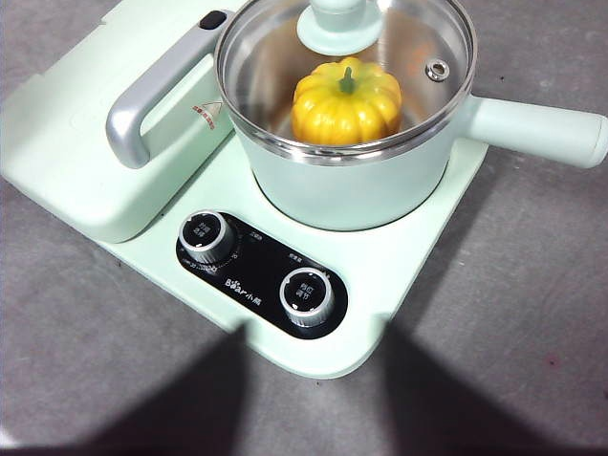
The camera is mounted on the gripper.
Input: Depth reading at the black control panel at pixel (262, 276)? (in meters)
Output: 0.294 m
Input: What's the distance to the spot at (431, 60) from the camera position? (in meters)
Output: 0.266 m
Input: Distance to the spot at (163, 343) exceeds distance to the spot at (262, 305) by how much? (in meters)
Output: 0.055 m
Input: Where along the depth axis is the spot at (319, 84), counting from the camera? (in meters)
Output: 0.301 m
